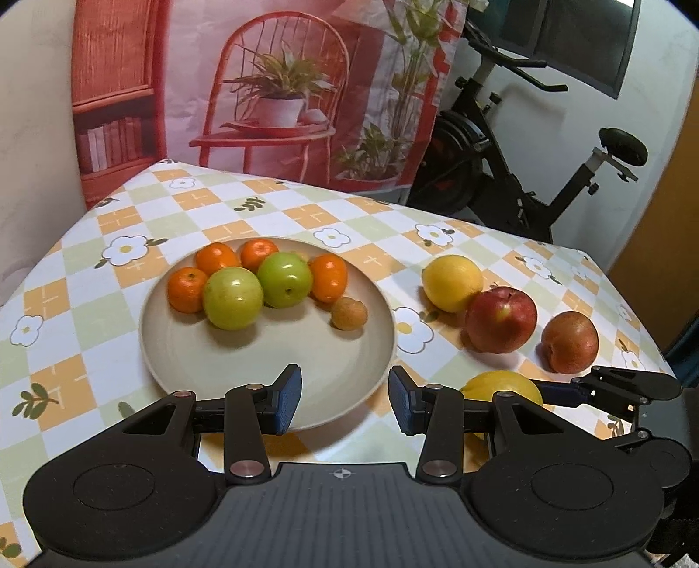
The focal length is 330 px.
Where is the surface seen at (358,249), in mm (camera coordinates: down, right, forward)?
(-53, 18, 373)

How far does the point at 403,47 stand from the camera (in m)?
0.835

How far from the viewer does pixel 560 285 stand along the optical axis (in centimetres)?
42.2

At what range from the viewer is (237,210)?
387 millimetres

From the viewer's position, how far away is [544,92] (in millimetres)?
1046

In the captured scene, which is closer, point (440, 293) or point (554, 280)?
point (440, 293)

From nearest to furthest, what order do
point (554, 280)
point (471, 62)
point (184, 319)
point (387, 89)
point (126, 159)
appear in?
point (184, 319), point (554, 280), point (126, 159), point (387, 89), point (471, 62)

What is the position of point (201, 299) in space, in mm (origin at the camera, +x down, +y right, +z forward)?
(3, -109, 236)

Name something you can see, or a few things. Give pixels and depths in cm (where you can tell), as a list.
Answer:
- exercise bike (500,161): 112.3 cm
- beige plate (262,350): 23.7 cm
- held citrus (503,385)
- small brown fruit (348,313): 25.4 cm

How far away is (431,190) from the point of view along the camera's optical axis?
1.395 meters

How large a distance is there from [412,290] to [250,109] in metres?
0.664

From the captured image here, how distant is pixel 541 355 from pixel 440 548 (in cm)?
32.5

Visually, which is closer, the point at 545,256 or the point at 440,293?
the point at 440,293

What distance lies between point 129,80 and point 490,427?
770mm

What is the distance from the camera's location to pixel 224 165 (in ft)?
2.526

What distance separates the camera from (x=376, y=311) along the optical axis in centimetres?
27.4

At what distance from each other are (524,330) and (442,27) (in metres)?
1.180

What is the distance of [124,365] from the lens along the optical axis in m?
0.200
